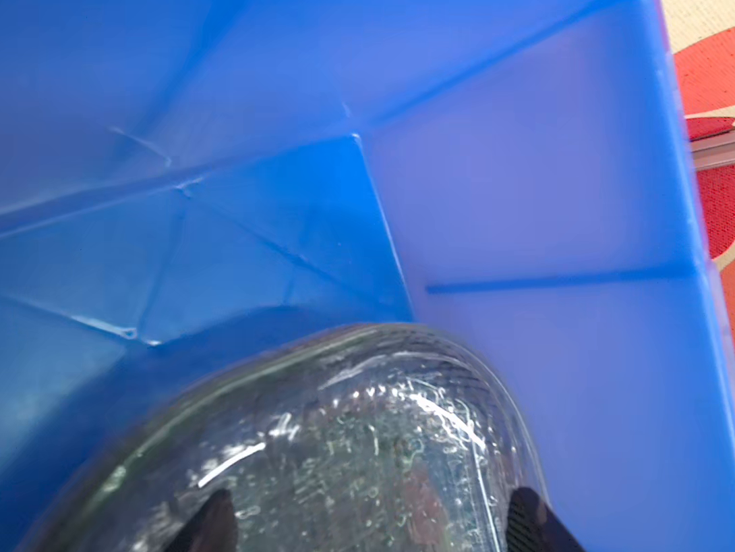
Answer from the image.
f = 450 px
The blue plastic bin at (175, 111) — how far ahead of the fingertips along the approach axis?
Looks like 0.017 m.
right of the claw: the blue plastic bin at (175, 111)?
No
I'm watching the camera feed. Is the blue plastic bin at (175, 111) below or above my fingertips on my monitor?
The blue plastic bin at (175, 111) appears above the fingertips in the frame.
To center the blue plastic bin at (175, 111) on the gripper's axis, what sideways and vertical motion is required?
It's 0.033 m to the left and 0.073 m up.
